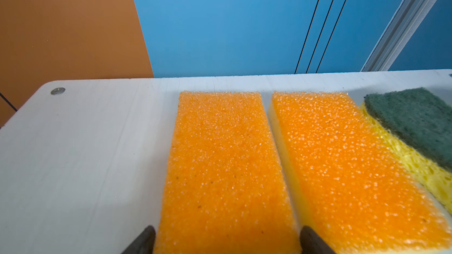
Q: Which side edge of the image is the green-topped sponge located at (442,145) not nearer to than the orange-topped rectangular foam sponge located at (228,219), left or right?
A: left
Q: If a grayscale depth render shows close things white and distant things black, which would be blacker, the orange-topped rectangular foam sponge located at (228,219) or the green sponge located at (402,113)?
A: the green sponge
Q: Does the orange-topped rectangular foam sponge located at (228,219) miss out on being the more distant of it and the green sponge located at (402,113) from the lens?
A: yes
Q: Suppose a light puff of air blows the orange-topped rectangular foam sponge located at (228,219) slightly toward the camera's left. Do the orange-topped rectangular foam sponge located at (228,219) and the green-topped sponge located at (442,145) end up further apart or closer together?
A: further apart
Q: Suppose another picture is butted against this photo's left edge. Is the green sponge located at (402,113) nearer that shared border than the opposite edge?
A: no
